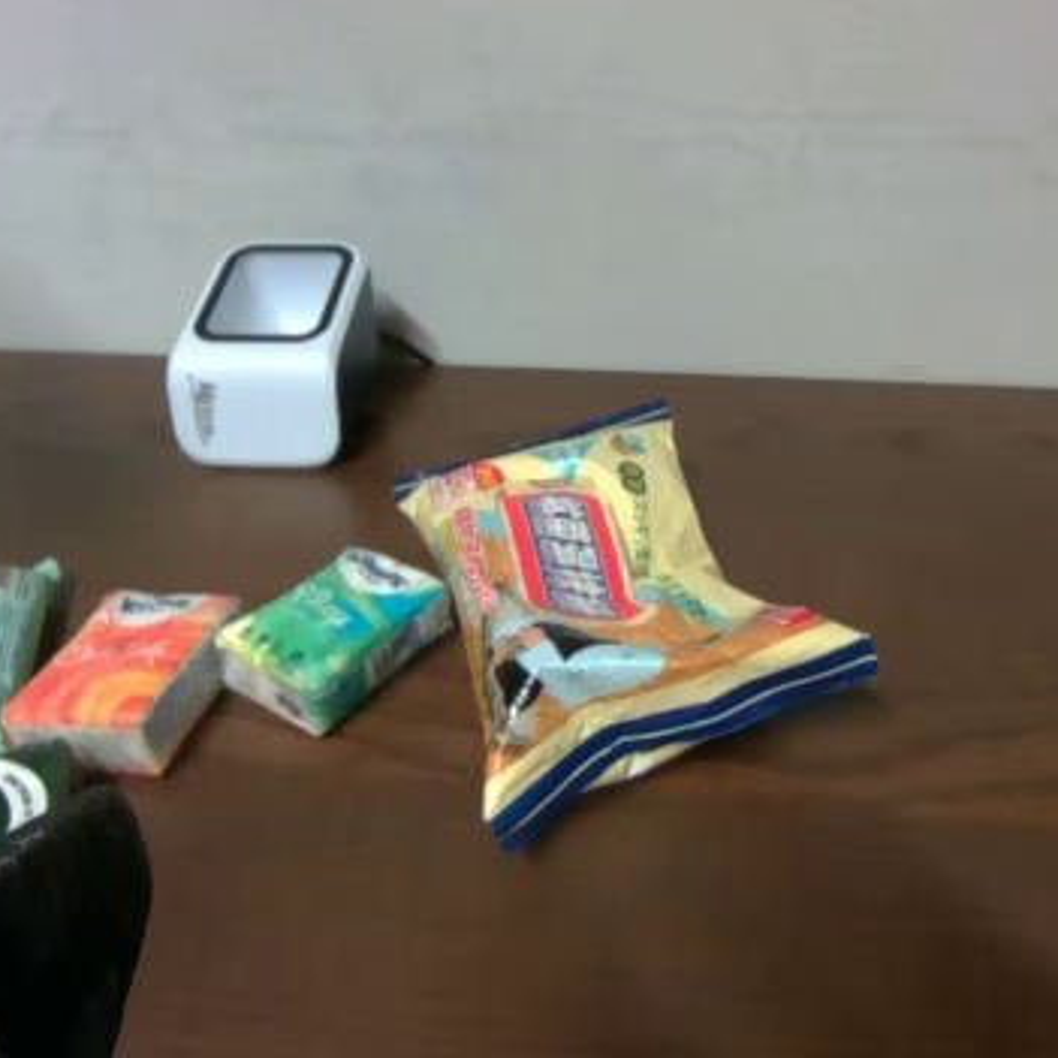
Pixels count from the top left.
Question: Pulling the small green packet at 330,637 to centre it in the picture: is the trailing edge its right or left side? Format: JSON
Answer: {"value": "left"}

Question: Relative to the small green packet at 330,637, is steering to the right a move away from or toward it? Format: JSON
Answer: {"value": "away from"}

